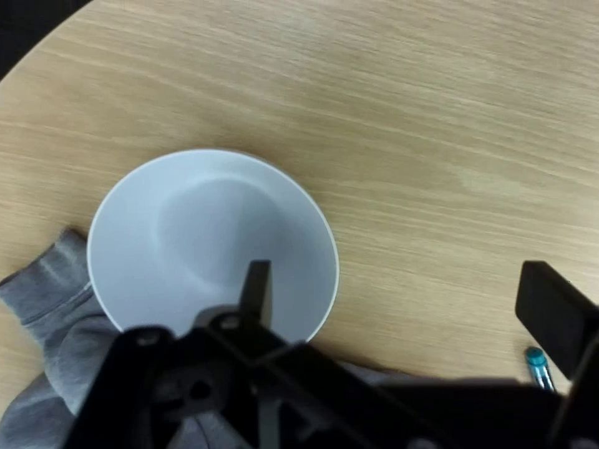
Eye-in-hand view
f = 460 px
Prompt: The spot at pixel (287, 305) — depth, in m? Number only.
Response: 0.364

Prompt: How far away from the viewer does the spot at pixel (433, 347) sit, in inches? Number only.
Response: 16.3

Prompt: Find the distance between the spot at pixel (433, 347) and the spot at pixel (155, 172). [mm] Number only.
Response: 283

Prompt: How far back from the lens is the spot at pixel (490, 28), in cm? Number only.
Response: 31.2

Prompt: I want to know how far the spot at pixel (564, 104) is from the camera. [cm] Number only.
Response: 33.0

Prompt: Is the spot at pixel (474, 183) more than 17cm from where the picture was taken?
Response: Yes

